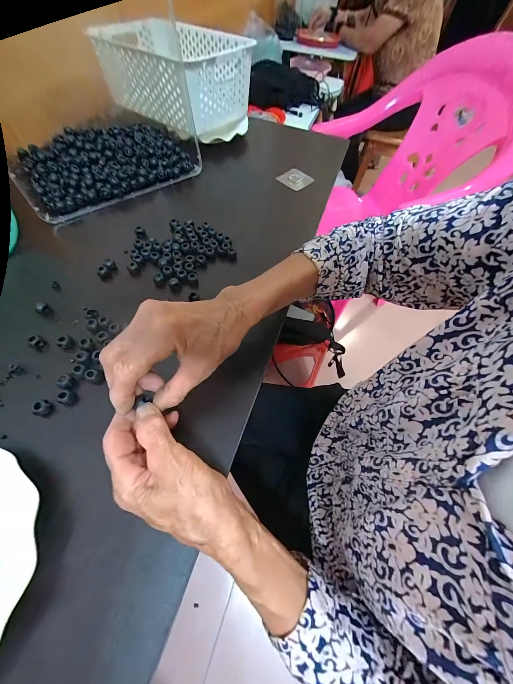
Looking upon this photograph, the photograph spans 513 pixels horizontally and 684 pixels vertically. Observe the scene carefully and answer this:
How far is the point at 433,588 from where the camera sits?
0.516 feet

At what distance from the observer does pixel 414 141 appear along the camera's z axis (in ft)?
3.25

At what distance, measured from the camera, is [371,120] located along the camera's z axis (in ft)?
3.33

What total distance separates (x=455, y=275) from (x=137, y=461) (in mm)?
327

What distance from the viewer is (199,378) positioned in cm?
21.8

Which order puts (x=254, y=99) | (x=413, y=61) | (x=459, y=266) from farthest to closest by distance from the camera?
(x=413, y=61) > (x=254, y=99) > (x=459, y=266)

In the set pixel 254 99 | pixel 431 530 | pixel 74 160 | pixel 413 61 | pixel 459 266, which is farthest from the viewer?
pixel 413 61

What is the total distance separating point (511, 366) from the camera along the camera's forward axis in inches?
6.30

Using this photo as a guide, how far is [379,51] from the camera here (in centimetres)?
158.2

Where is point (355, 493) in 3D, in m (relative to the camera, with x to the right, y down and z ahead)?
(0.106, 0.163, 0.272)

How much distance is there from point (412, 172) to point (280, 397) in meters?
1.09

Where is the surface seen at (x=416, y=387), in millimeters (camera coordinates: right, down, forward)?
(142, 40, 225)

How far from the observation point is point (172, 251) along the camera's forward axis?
1.248ft

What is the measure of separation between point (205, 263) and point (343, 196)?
3.106 feet

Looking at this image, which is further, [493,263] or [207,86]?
[207,86]

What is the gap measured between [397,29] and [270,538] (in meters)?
2.54

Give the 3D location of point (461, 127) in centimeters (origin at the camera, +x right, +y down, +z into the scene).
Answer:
(71.8, -74.8, 88.3)

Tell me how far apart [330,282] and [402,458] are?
7.65 inches

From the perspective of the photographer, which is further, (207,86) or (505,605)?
(207,86)

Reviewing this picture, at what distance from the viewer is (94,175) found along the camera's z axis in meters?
0.43

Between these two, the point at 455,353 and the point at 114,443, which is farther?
the point at 455,353

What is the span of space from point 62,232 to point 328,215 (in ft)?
3.06

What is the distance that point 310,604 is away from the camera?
0.643ft
